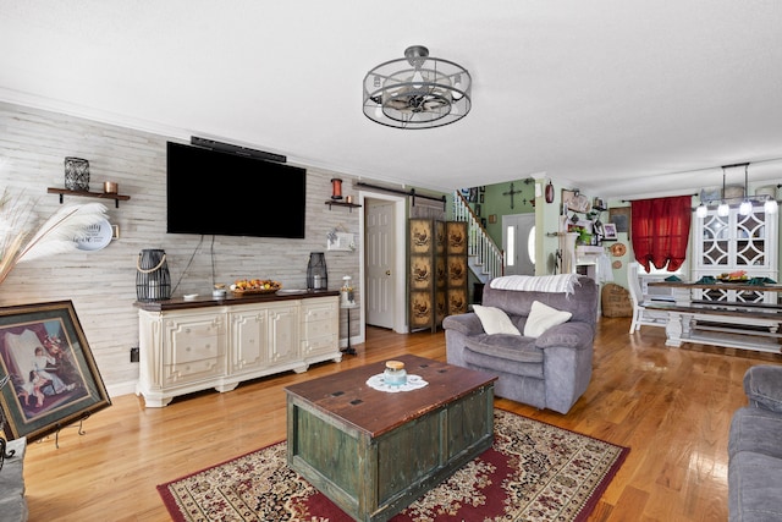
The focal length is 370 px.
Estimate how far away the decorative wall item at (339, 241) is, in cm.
498.0
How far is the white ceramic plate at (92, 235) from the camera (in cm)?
310.7
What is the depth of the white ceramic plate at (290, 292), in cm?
410.5
